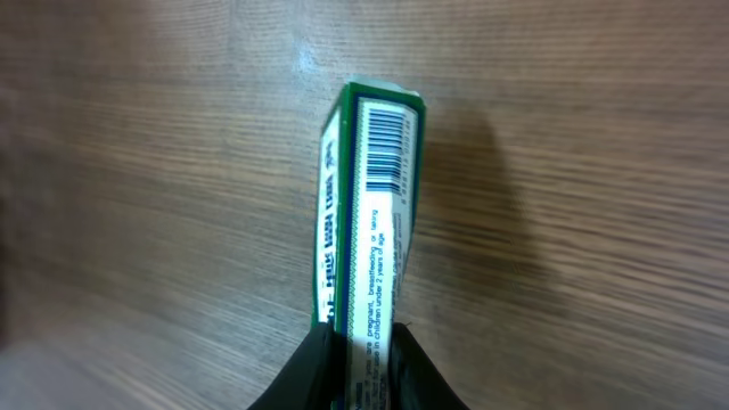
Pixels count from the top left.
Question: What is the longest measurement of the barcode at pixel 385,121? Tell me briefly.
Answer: Roughly 0.018 m.

